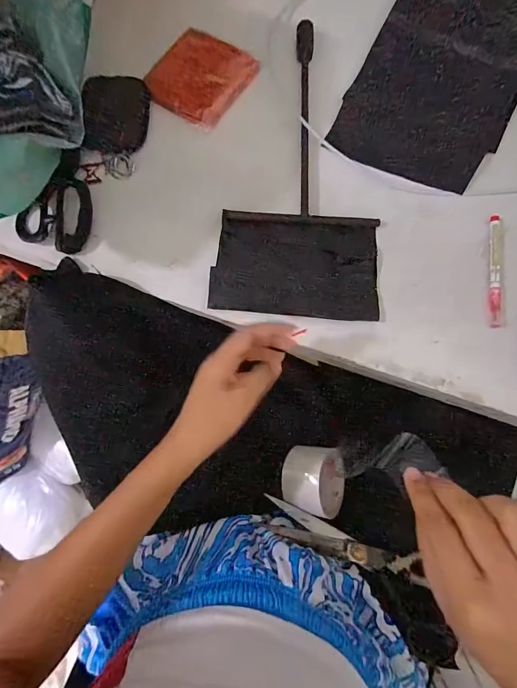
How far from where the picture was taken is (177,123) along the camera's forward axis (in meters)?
0.466

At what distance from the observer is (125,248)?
43.5 cm

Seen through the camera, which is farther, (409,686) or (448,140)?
(448,140)

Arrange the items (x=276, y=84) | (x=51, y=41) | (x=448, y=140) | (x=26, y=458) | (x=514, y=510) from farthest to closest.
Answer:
(x=26, y=458) → (x=276, y=84) → (x=448, y=140) → (x=51, y=41) → (x=514, y=510)

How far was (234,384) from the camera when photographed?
290mm

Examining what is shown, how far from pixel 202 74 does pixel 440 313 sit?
17.27 inches

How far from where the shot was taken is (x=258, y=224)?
43.1 centimetres

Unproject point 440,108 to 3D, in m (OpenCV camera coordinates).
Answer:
(0.214, -0.277, 0.419)

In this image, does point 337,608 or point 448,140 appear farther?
point 448,140

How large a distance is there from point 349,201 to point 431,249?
11.6cm

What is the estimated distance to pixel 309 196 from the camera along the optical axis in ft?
1.427

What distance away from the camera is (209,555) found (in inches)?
13.84

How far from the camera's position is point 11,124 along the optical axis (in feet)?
1.197

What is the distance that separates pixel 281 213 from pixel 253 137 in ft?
0.385

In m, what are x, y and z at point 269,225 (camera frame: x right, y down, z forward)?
(0.013, -0.143, 0.430)

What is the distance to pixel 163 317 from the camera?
457 millimetres

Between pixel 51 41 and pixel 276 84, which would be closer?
pixel 51 41

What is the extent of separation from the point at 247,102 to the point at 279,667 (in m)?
0.596

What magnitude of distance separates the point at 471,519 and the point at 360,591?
22.4cm

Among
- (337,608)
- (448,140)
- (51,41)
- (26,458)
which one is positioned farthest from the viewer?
(26,458)

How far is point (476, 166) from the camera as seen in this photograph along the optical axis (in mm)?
435

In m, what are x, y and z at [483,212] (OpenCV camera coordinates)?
(0.276, -0.162, 0.438)

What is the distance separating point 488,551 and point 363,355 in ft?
0.757
